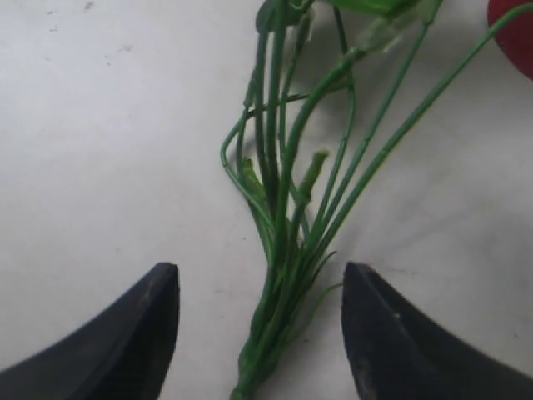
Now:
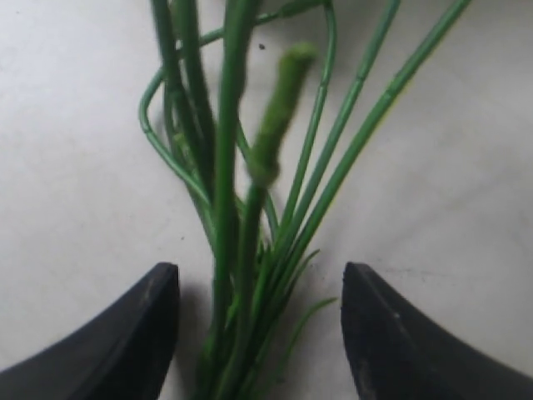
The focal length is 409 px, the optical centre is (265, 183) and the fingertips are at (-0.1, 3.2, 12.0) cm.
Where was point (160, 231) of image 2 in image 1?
[229, 232]
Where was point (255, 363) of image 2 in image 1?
[289, 320]
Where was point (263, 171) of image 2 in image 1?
[304, 199]
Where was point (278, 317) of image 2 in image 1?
[306, 292]
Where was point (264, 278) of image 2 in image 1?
[298, 266]
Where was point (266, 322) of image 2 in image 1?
[298, 294]
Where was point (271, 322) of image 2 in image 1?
[301, 294]
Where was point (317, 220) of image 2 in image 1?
[334, 231]
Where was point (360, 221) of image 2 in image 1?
[368, 232]
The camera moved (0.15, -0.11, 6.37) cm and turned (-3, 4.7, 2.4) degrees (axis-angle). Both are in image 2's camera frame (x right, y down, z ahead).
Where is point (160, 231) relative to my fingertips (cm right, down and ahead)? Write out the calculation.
Match in image 1: (229, 232)
Lens distortion: small
With the camera's turn undone = (229, 232) rotated by (3, -4.7, -2.4) degrees = (197, 213)
Parallax in x = 197 − 160 = 37 px
Pixels from centre = 197 − 265 = -68 px
Depth = (focal length × move right − pixels from centre × move ahead) ÷ parallax = (409 × 0.15 − (-68) × 6.37) ÷ 37 = (61.35 − (-433.16)) ÷ 37 = 494.51 ÷ 37 = 13.4 cm
Right of the camera = (x − centre x) × depth ÷ focal length = (160 − 265) × 13.4 ÷ 409 = -3.4 cm
Down from the camera = (y − centre y) × depth ÷ focal length = (231 − 183) × 13.4 ÷ 409 = 1.6 cm
From the fingertips = (right, down, depth) − fingertips = (-3.4, 1.6, 13.4) − (-0.1, 3.2, 12.0) = (-3.3, -1.6, 1.4) cm
Would closing now pinch that exact spot? no
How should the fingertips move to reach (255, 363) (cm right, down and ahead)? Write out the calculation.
Match in image 1: (289, 320)
Lens distortion: small
With the camera's turn undone = (289, 320) rotated by (3, -4.7, -2.4) degrees = (260, 296)
Parallax in y = 296 − 363 = -67 px
Pixels from centre = 296 − 183 = 113 px
Depth = (focal length × move down − pixels from centre × move ahead) ÷ parallax = (409 × (-0.11) − 113 × 6.37) ÷ (-67) = (-44.99 − 719.81) ÷ (-67) = -764.8 ÷ (-67) = 11.4 cm
Right of the camera = (x − centre x) × depth ÷ focal length = (255 − 265) × 11.4 ÷ 409 = -0.3 cm
Down from the camera = (y − centre y) × depth ÷ focal length = (363 − 183) × 11.4 ÷ 409 = 5.0 cm
From the fingertips = (right, down, depth) − fingertips = (-0.3, 5.0, 11.4) − (-0.1, 3.2, 12.0) = (-0.2, 1.8, -0.6) cm
Would closing now pinch that exact spot? maybe
